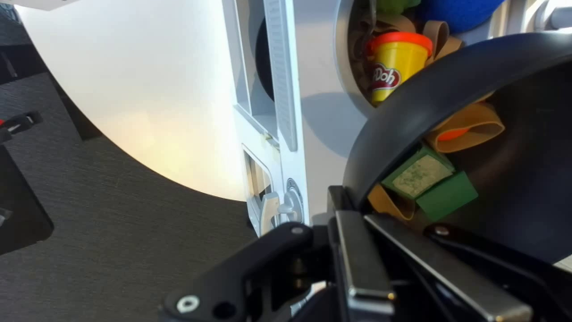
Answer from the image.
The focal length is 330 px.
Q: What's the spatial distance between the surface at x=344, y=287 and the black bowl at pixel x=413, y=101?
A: 7.8 cm.
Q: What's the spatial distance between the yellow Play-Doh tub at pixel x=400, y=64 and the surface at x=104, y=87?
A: 54.6 cm.
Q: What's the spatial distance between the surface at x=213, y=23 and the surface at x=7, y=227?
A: 49.7 cm.
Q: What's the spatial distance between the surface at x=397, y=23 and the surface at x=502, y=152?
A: 13.8 cm.
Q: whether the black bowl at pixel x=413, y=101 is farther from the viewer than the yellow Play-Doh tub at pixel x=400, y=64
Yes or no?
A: No.
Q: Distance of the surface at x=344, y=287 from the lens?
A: 8.7 cm.
